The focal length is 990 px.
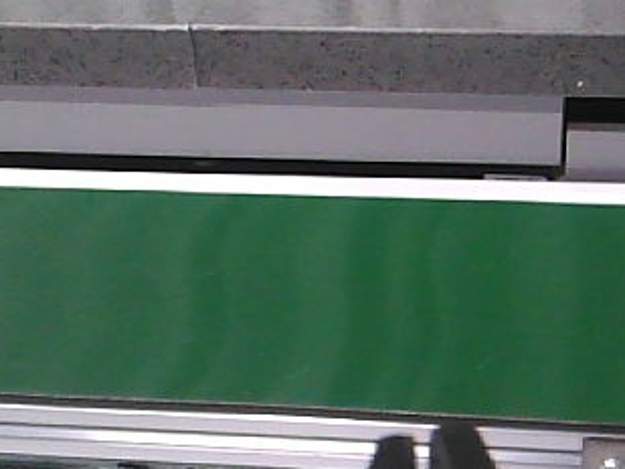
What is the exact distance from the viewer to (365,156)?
608mm

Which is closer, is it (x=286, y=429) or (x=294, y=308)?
(x=286, y=429)

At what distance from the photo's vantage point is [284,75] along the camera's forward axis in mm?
586

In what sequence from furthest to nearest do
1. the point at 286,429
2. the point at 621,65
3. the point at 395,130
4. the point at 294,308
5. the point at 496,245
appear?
the point at 395,130, the point at 621,65, the point at 496,245, the point at 294,308, the point at 286,429

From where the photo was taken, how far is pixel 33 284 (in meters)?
0.39

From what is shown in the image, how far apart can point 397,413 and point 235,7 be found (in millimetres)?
388

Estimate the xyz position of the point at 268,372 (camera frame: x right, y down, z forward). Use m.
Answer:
(-0.014, 0.044, 0.321)

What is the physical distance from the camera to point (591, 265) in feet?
1.18

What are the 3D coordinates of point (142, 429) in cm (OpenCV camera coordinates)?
(-5.2, 6.1, 31.7)

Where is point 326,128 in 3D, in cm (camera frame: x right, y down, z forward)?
(0.9, -6.5, 60.5)

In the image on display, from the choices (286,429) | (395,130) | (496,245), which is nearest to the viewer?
(286,429)

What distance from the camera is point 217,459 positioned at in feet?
1.03

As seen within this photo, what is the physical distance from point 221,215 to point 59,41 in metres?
0.24

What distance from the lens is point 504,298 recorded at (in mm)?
346

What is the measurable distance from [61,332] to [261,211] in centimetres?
10.4

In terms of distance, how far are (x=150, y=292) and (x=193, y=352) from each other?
4.6 cm

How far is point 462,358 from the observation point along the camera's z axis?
1.040 feet

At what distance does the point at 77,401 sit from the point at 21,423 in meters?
0.02

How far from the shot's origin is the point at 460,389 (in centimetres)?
30.3

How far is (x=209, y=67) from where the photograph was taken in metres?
0.59

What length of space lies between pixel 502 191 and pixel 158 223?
23.4 cm

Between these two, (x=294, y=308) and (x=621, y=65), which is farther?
(x=621, y=65)
